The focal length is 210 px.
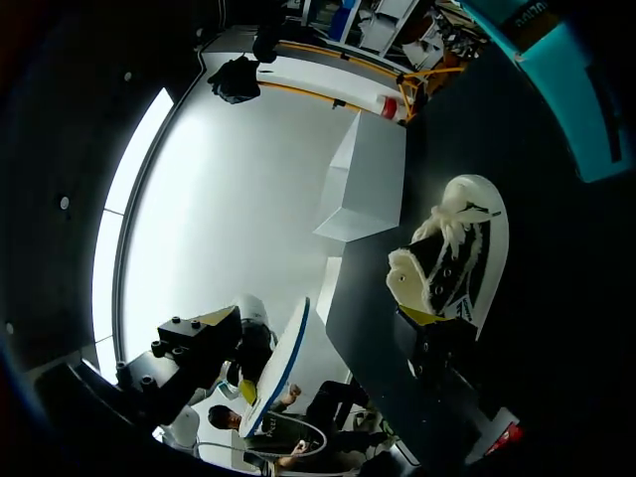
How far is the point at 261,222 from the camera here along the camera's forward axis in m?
1.590

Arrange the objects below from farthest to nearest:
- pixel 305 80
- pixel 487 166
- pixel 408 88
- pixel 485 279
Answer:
pixel 305 80 > pixel 408 88 > pixel 487 166 > pixel 485 279

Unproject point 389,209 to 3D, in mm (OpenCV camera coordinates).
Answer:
(155, -61, 446)

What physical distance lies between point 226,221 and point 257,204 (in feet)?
0.950

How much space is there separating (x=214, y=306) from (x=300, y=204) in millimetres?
1084

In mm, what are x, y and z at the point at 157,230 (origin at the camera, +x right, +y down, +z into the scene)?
(-1400, -55, 1421)

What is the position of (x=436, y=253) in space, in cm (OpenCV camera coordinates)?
(11.4, 1.7, 18.0)

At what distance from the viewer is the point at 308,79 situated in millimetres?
1748

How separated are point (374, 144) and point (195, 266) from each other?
157.7 centimetres

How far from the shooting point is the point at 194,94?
5.198 ft

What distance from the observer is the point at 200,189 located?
1521mm

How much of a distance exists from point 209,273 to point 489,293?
5.576 feet

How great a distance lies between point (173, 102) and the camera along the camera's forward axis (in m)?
1.328

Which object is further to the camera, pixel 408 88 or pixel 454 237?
pixel 408 88

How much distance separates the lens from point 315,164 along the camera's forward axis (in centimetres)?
168.2

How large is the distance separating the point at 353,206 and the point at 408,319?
1.159ft

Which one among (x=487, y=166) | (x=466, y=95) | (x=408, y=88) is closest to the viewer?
(x=487, y=166)

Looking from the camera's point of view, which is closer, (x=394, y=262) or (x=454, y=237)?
(x=454, y=237)

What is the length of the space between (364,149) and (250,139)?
1499 mm

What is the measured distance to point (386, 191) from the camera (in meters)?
0.449

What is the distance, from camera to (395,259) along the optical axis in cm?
20.5

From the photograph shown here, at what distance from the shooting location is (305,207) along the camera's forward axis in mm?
1655

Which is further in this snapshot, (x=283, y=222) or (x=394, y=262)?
(x=283, y=222)
